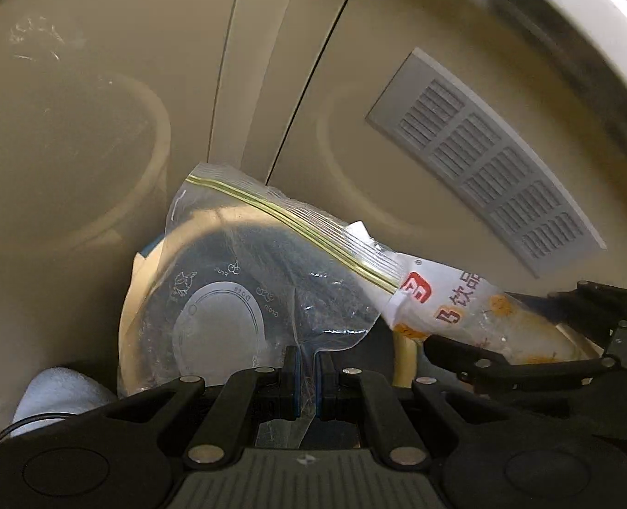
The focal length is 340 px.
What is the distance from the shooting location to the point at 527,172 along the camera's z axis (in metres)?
0.203

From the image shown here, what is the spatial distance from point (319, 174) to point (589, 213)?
23.5cm

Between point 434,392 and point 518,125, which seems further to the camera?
point 518,125

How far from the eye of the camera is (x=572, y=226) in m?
0.205

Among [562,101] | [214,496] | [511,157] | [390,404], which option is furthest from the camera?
[511,157]

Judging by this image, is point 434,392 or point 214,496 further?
point 434,392

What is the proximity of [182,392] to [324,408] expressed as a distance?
0.044 m

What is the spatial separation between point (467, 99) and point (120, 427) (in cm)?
24.5

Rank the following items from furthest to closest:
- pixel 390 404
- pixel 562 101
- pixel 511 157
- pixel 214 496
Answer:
pixel 511 157
pixel 562 101
pixel 390 404
pixel 214 496

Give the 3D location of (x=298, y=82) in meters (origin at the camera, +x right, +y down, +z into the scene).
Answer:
(-0.011, -0.136, 0.246)

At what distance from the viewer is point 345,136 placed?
0.886 feet

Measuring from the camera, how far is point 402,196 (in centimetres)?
28.3

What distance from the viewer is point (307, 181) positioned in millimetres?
326

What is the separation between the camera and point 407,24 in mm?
176

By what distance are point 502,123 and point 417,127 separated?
64mm

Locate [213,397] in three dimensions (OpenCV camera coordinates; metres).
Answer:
(-0.029, 0.041, 0.090)

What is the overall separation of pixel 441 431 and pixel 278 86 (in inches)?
10.32

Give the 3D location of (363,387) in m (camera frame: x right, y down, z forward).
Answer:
(0.014, 0.037, 0.091)

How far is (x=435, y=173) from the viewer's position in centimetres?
25.1

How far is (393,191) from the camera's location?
0.284 m

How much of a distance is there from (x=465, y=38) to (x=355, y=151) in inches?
5.30

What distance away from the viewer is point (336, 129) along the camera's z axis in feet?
0.878
